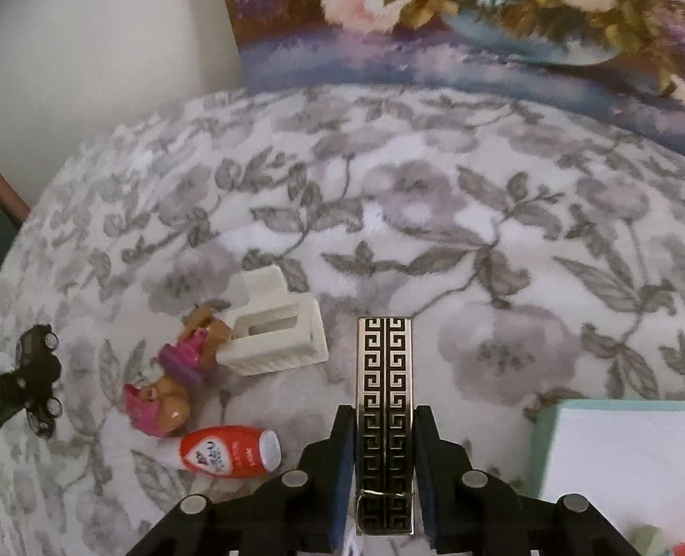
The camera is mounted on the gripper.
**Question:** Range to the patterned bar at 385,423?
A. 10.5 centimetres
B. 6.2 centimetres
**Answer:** A.

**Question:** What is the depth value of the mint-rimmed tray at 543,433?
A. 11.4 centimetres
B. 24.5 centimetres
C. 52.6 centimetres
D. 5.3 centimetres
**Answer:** A.

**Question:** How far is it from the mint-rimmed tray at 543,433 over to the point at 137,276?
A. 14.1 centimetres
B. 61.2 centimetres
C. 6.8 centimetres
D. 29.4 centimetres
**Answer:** D.

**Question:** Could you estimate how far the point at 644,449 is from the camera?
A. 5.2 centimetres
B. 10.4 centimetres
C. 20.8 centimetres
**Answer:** B.

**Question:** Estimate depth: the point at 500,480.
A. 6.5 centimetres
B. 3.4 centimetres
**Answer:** A.

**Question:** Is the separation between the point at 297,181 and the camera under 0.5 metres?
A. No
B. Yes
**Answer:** B.

